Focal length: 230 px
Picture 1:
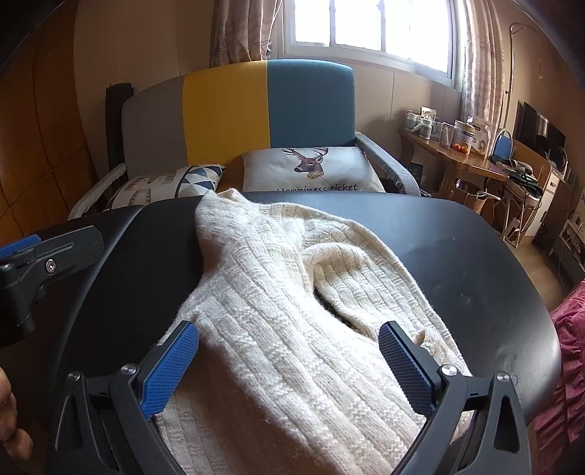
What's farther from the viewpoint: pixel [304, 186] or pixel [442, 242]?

Pixel [304, 186]

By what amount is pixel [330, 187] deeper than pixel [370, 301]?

478mm

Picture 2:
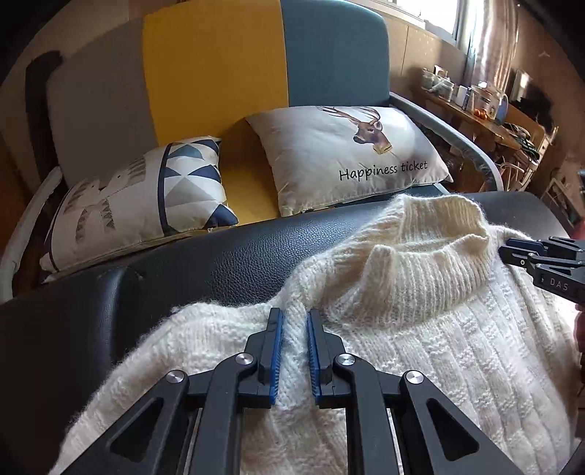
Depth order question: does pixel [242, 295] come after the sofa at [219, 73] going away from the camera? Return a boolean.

False

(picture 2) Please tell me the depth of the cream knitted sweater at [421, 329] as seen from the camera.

115mm

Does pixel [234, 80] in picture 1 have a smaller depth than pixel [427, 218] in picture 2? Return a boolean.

False

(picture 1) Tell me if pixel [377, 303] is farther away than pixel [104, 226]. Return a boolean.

False

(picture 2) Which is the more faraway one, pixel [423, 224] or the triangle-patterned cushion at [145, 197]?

The triangle-patterned cushion at [145, 197]

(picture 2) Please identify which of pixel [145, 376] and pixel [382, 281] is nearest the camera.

Pixel [145, 376]

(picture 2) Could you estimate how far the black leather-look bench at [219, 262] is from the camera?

160mm

